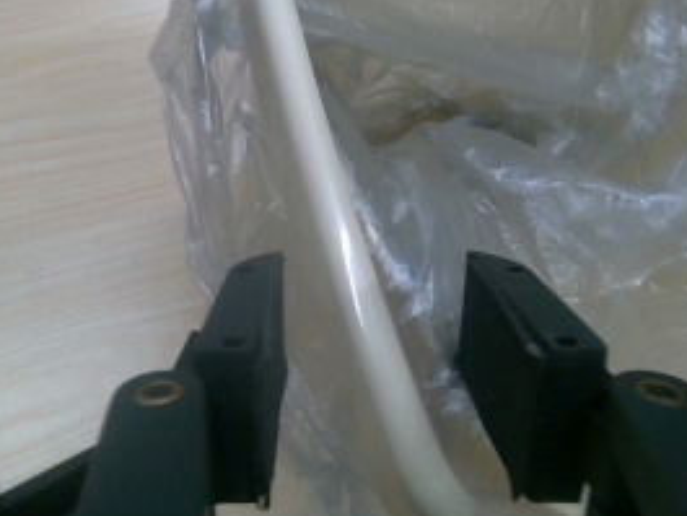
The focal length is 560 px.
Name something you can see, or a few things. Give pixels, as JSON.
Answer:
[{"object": "bag", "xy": [576, 172]}]

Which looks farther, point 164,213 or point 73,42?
point 73,42

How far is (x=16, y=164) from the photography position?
25.0cm

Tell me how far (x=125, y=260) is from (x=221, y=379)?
0.640ft

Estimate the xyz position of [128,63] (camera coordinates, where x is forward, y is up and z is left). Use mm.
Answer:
(286, 100, 111)

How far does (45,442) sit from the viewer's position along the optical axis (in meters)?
0.21

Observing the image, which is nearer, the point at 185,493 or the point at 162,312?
the point at 185,493

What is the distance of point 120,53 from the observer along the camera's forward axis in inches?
11.28

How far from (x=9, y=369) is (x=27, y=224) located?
0.06 meters

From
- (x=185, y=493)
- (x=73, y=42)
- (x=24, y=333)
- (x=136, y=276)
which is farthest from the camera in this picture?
(x=73, y=42)

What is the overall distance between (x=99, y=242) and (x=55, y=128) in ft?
0.21

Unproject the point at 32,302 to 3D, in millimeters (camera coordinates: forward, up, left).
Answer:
(229, -19, 131)

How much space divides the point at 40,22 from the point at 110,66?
43 mm

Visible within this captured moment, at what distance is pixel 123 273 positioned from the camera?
244mm

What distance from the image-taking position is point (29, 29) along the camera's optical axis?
27.8 cm

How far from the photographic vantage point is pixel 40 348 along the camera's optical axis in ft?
0.73

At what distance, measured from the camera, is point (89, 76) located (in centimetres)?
27.7

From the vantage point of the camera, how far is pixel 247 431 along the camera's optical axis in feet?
0.24
